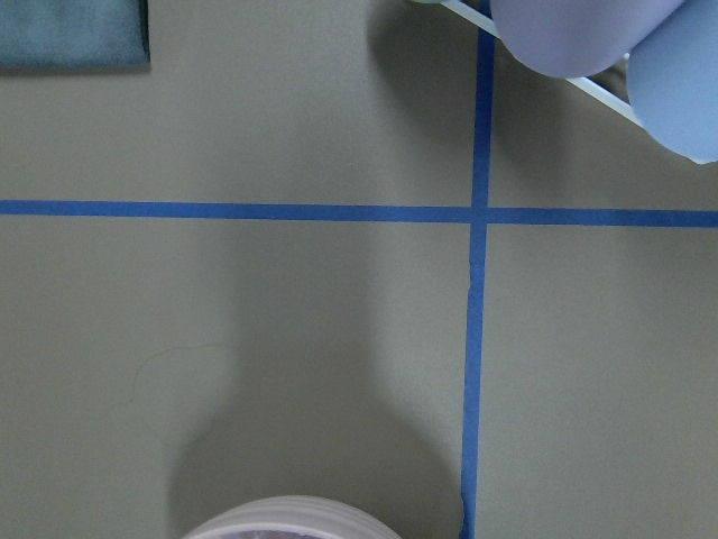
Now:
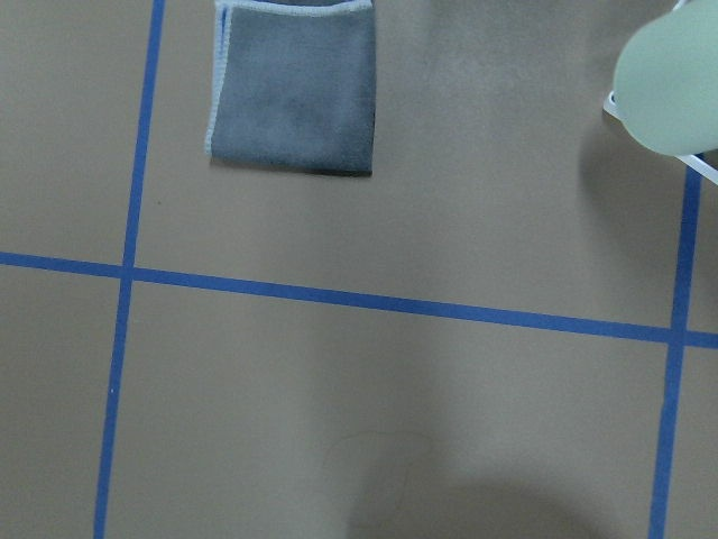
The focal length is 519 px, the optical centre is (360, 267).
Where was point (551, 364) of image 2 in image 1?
[354, 257]
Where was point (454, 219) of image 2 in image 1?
[241, 110]
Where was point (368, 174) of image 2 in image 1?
[146, 67]
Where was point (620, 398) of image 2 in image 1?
[426, 286]
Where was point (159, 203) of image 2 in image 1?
out of view
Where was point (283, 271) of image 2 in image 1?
[68, 185]
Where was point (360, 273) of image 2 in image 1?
[149, 179]
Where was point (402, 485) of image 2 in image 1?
[215, 400]
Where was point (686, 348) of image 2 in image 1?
[488, 226]
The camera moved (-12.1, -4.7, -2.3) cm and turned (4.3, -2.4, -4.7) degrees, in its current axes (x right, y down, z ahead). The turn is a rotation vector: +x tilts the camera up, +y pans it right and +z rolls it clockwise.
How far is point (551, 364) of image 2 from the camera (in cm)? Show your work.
In image 1: (354, 257)
Lens distortion: small
With the camera's turn undone = (354, 257) rotated by (-4.3, 2.4, 4.7) degrees = (375, 296)
Disparity in x = 375 − 551 = -176 px
Pixels from centre = 375 − 360 = 15 px
Depth = (focal length × move right − pixels from centre × move ahead) / disparity = (519 × (-12.1) − 15 × (-2.3)) / (-176) = (-6279.9 − (-34.5)) / (-176) = -6245.4 / (-176) = 35.5 cm
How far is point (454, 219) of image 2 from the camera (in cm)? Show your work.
In image 1: (241, 110)
Lens distortion: small
With the camera's turn undone = (241, 110) rotated by (-4.3, 2.4, 4.7) degrees = (277, 145)
Disparity in x = 277 − 454 = -177 px
Pixels from centre = 277 − 360 = -83 px
Depth = (focal length × move right − pixels from centre × move ahead) / disparity = (519 × (-12.1) − (-83) × (-2.3)) / (-177) = (-6279.9 − 190.9) / (-177) = -6470.8 / (-177) = 36.6 cm
